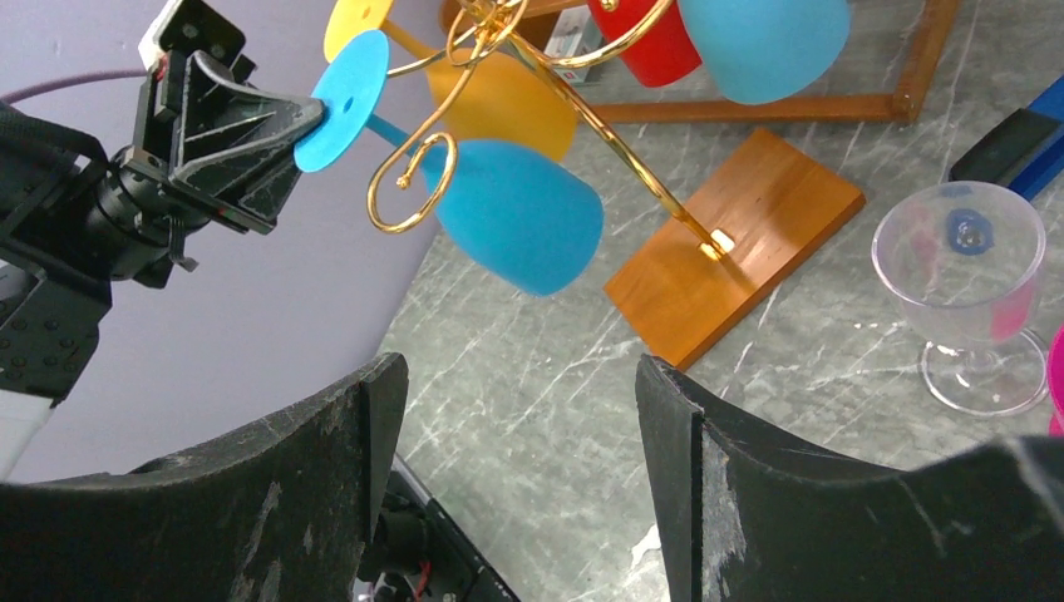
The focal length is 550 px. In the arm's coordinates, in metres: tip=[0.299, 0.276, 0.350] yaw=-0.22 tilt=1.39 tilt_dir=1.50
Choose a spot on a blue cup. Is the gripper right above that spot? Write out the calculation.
Blue cup: at (769, 43)
Going straight down, the gripper lands at: (829, 491)
Gap right in the picture: about 0.066 m (as if seen from straight overhead; perspective puts the point's pixel left of the landing spot)
Gap up in the picture: about 0.196 m
Picture right, in the arm's axes = (cos(yaw), sin(yaw)) = (cos(-0.22), sin(-0.22)) = (0.976, -0.218)
Picture up, in the arm's axes = (-sin(yaw), cos(yaw)) = (0.218, 0.976)
Move = gap right * picture right + gap up * picture up = 0.066 * (0.976, -0.218) + 0.196 * (0.218, 0.976) = (0.107, 0.177) m
Goal = tip + move = (0.299, 0.276) + (0.107, 0.177) = (0.406, 0.453) m
Distance to move = sqrt(0.107^2 + 0.177^2) = 0.207 m
Lined up (within 0.02 m)? 0.207 >= 0.02, so no
